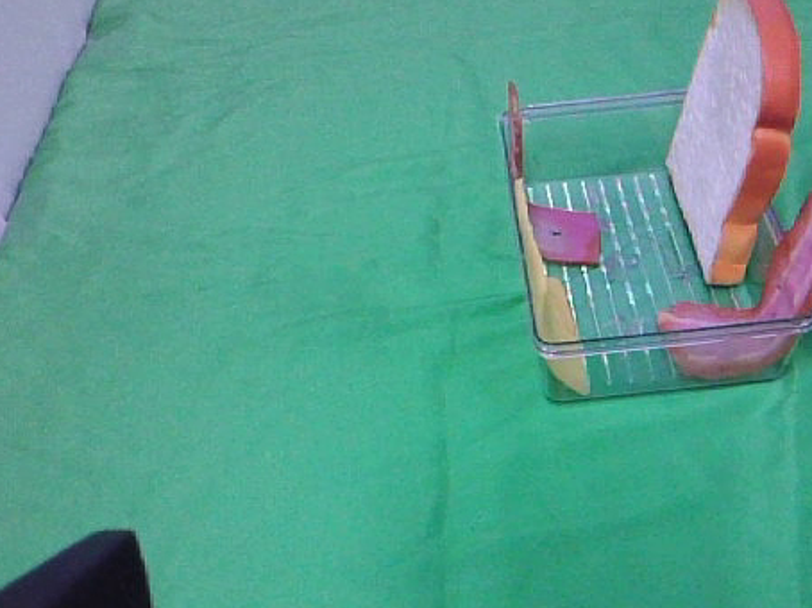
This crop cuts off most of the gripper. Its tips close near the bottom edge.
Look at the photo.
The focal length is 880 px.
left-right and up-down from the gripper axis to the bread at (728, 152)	Right: 0.120 m, then up: 0.009 m
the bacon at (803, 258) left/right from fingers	Right: 0.146 m
